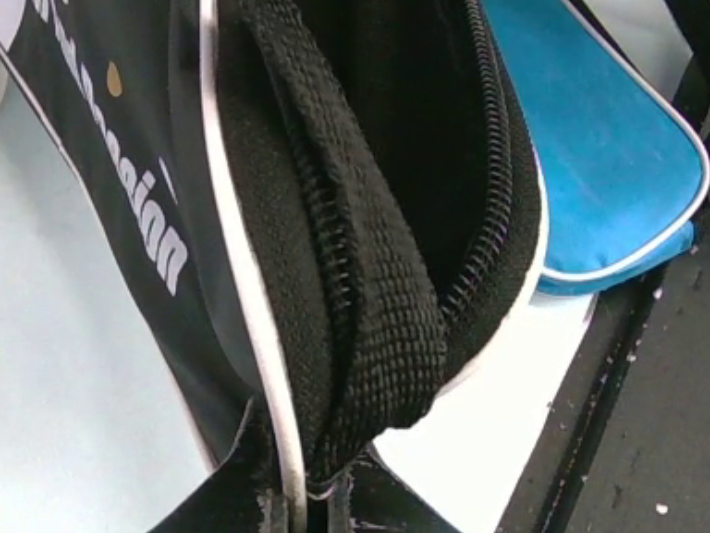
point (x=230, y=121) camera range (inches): 4.2
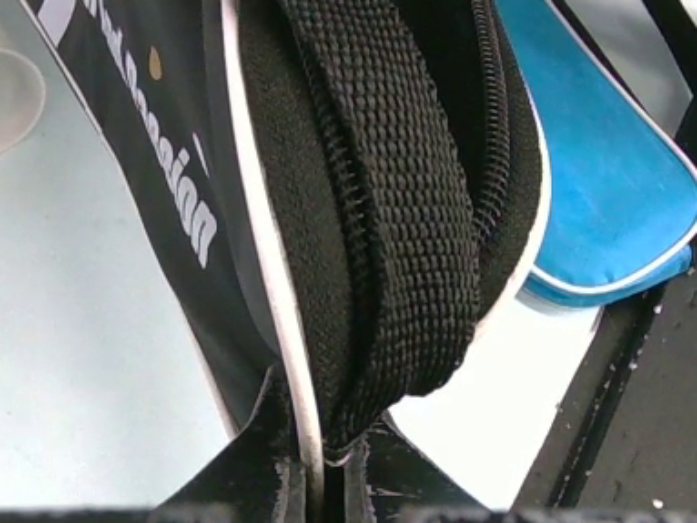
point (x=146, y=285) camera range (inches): 13.2
